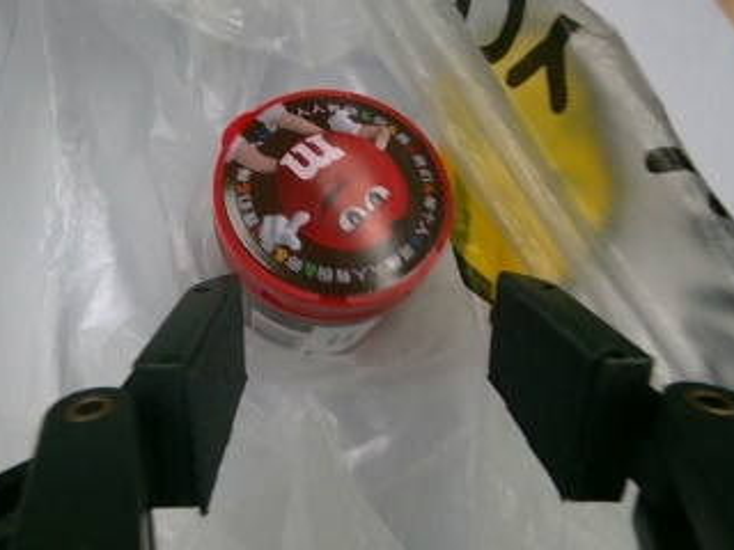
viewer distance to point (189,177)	20cm
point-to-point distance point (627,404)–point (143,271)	17cm
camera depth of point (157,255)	19cm
